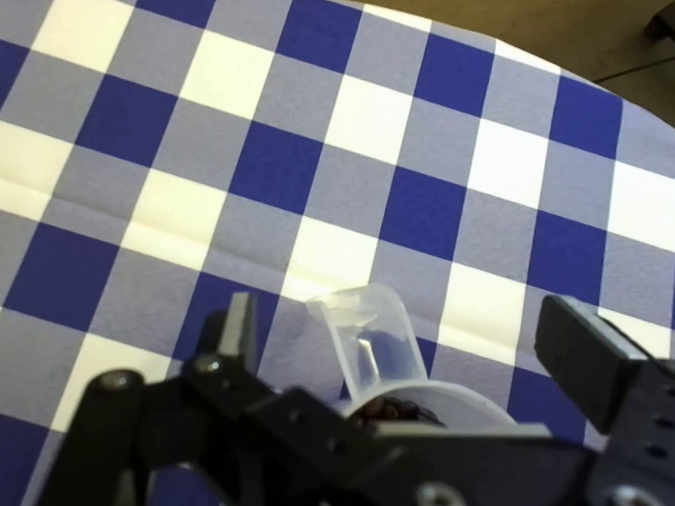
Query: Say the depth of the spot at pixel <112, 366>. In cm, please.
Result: 23.1
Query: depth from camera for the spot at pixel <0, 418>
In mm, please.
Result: 217
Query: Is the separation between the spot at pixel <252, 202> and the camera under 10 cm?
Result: No.
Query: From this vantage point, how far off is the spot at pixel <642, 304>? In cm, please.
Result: 28.7
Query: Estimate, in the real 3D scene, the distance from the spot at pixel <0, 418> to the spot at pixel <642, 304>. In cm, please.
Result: 32.1
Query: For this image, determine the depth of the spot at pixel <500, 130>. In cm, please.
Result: 30.0
